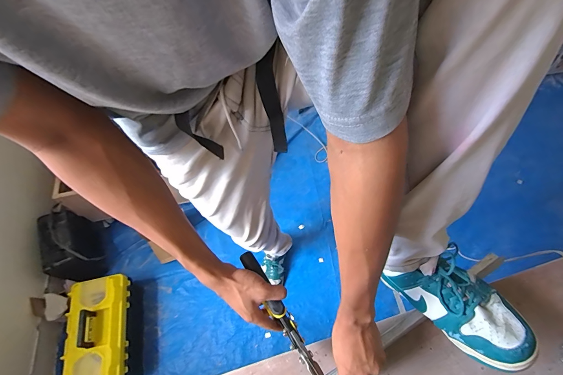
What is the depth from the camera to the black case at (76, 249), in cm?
125.9
